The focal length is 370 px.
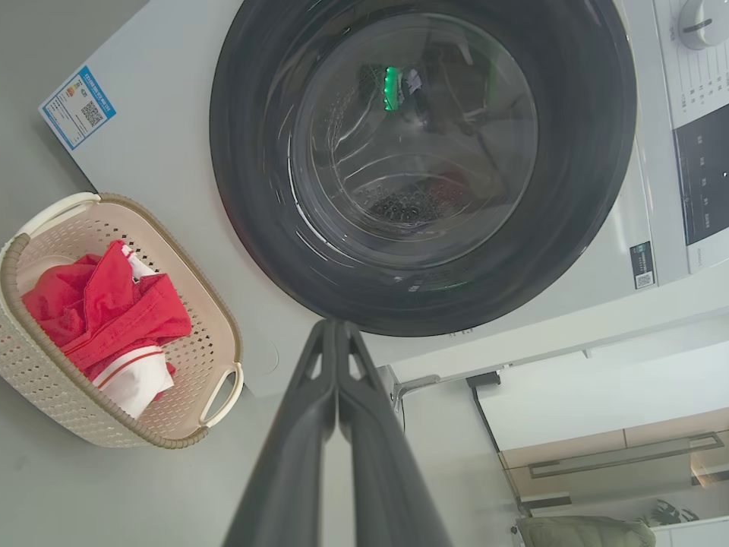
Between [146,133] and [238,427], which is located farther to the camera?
[238,427]

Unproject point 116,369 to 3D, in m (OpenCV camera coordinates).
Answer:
(-0.273, 0.107, 0.386)

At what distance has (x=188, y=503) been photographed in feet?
1.76

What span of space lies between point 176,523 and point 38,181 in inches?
20.07

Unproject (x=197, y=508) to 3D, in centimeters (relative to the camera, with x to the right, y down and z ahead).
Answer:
(-25.5, 36.1, 54.8)

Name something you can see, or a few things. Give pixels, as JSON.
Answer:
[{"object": "drum", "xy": [401, 206]}]

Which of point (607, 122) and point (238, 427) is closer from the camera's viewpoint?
point (607, 122)

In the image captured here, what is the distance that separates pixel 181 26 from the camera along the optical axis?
0.38m

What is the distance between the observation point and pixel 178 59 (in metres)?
0.41

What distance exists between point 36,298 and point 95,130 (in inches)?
9.30

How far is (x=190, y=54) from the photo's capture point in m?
0.40

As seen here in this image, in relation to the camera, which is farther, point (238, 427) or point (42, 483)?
point (238, 427)

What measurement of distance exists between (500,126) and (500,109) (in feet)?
0.06

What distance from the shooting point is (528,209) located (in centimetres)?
41.5

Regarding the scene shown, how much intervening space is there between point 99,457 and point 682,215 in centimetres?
71.3

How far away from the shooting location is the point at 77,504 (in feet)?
1.27

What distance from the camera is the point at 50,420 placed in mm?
384

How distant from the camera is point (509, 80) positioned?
38.2 cm
